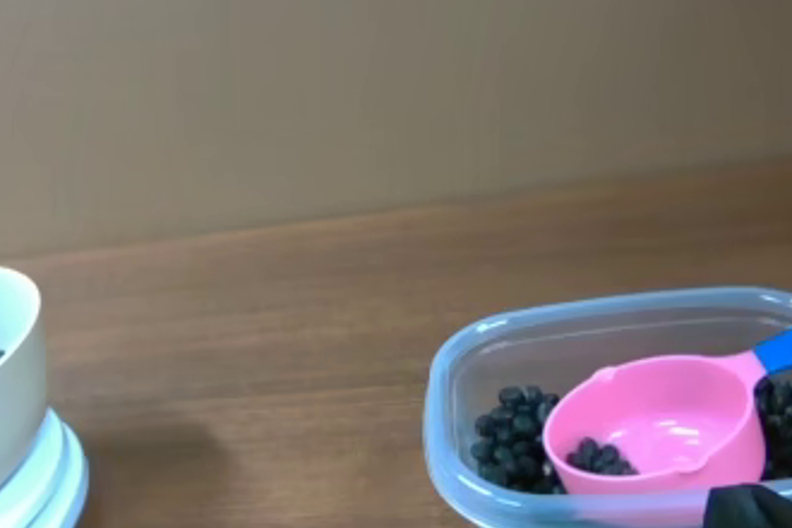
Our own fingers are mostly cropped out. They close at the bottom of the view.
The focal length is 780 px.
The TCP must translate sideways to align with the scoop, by 118 mm to the right.
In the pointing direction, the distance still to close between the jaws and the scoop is 165 mm.
